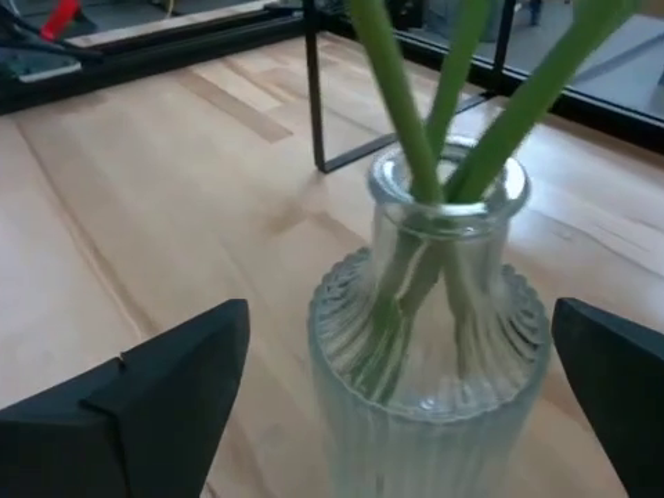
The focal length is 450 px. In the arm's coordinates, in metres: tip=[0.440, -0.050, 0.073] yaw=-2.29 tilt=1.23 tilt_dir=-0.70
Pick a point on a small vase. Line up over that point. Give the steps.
Small vase: at (430, 339)
Spot straight below the gripper: (415, 321)
Error right in the picture ≈ 0.002 m
Error up in the picture ≈ -0.016 m
Picture right, in the arm's axes = (cos(yaw), sin(yaw)) = (cos(-2.29), sin(-2.29)) = (-0.659, -0.752)
Picture up, in the arm's axes = (-sin(yaw), cos(yaw)) = (0.752, -0.659)
Move = error right · picture right + error up · picture up = 0.002 · (-0.659, -0.752) + (-0.016) · (0.752, -0.659) = (-0.013, 0.009) m
New position = tip + move = (0.440, -0.050) + (-0.013, 0.009) = (0.427, -0.041) m
Length of the move = √((-0.013)² + 0.009²) = 0.016 m
Lined up before moving (within 0.02 m)? 0.016 < 0.02, so yes
